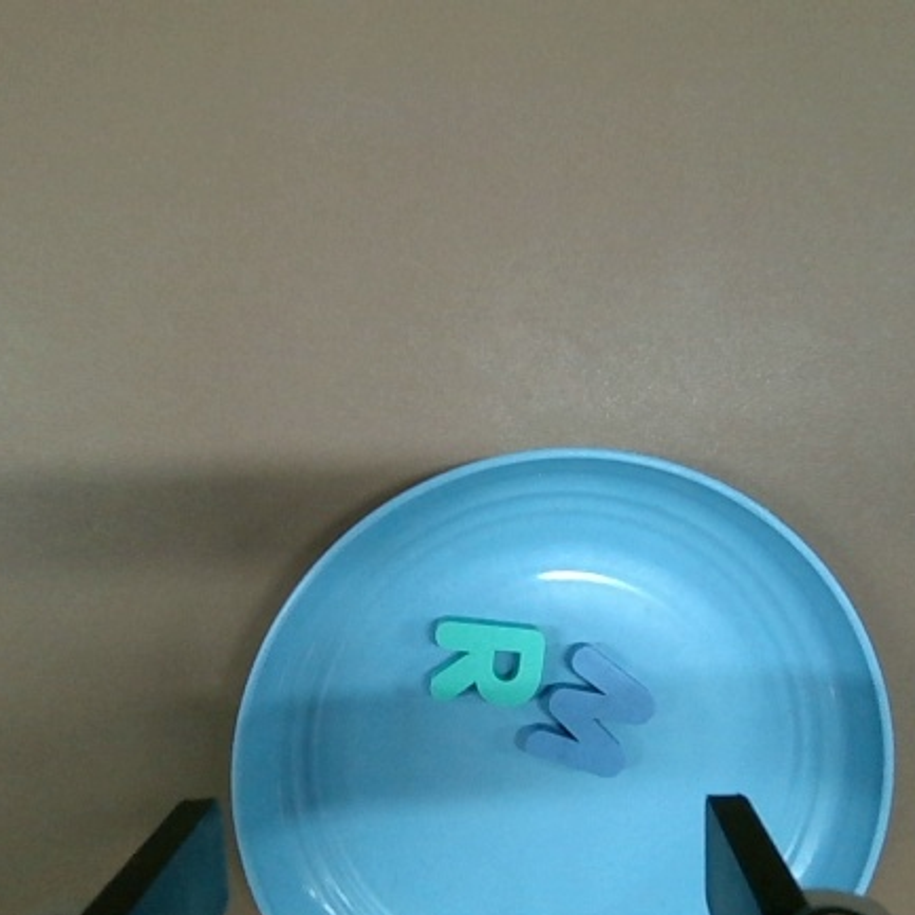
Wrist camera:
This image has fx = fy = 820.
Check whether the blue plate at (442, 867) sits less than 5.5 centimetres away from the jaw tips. no
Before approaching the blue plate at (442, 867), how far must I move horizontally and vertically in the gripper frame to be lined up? left by 1.3 centimetres and down by 6.6 centimetres
